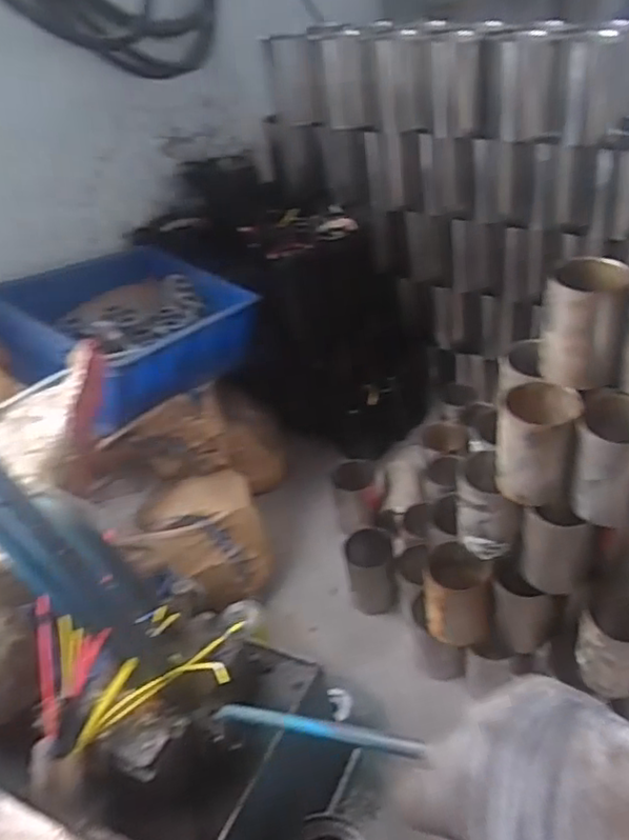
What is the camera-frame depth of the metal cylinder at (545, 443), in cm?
81.5
